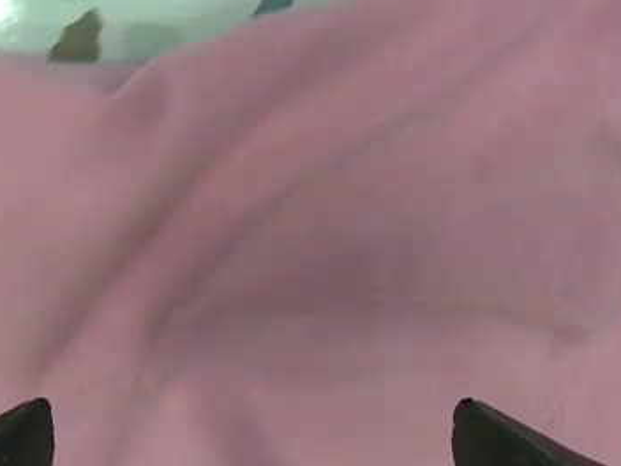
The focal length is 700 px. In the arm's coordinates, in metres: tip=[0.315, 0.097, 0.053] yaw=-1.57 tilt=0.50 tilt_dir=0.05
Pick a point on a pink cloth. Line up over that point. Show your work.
Pink cloth: at (346, 217)
Where the gripper would land: (257, 337)
Gap right in the picture ≈ 0.022 m
Gap up in the picture ≈ 0.034 m
Picture right, in the arm's axes = (cos(yaw), sin(yaw)) = (cos(-1.57), sin(-1.57)) = (0.001, -1.000)
Picture up, in the arm's axes = (-sin(yaw), cos(yaw)) = (1.000, 0.001)
Move = gap right · picture right + gap up · picture up = 0.022 · (0.001, -1.000) + 0.034 · (1.000, 0.001) = (0.034, -0.022) m
Goal = tip + move = (0.315, 0.097) + (0.034, -0.022) = (0.349, 0.075) m
Length of the move = √(0.034² + (-0.022)²) = 0.040 m
Lined up already (within 0.02 m)? 0.040 ≥ 0.02, so no
